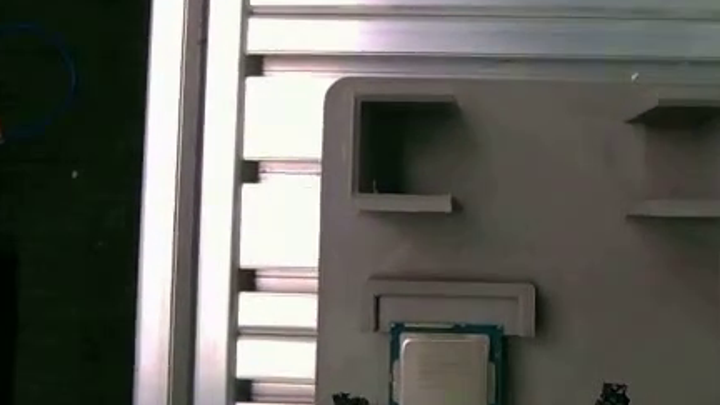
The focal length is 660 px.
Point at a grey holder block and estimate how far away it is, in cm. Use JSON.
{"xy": [395, 300], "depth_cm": 22.4}
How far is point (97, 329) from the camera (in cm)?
110.3
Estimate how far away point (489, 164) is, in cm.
23.5
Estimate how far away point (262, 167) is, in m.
0.248
